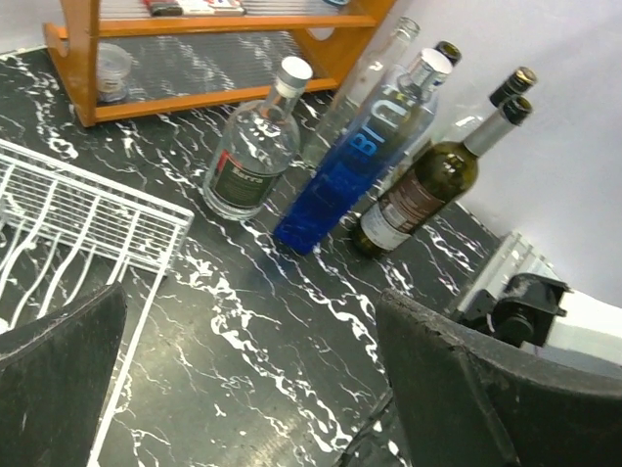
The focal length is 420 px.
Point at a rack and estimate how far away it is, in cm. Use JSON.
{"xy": [182, 77], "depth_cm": 70.9}
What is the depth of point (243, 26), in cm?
57.5
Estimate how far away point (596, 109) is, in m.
0.629
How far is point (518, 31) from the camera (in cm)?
64.7
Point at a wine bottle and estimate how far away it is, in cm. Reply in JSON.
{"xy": [391, 121], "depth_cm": 41.4}
